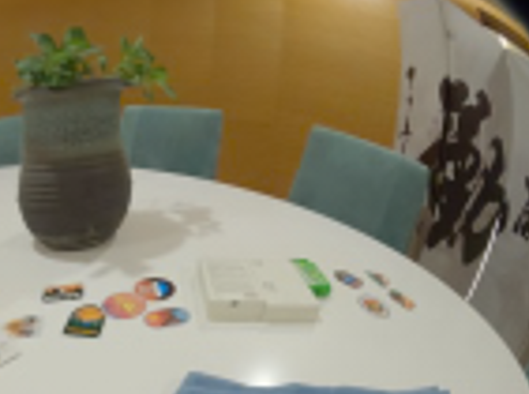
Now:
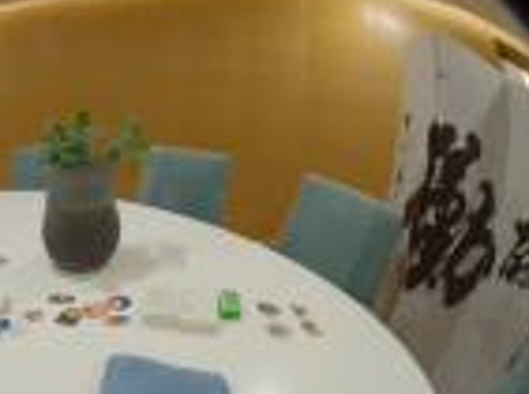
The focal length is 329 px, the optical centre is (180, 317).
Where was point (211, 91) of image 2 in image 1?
[178, 54]
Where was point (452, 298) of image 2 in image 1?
[469, 254]
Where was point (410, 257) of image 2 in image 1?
[432, 212]
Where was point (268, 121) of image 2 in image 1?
[242, 81]
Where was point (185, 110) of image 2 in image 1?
hidden
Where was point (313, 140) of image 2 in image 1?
[292, 98]
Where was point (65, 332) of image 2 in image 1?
[86, 346]
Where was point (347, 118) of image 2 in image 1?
[328, 75]
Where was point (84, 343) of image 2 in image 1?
[128, 365]
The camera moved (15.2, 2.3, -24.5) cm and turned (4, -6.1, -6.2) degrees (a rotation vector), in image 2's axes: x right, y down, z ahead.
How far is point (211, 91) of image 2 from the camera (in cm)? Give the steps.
Match in image 1: (178, 54)
Lens distortion: too large to triangulate
Estimated depth ≈ 236.0 cm
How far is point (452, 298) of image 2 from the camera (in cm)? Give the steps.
Match in image 1: (469, 254)
Lens distortion: too large to triangulate
Estimated depth ≈ 109.6 cm
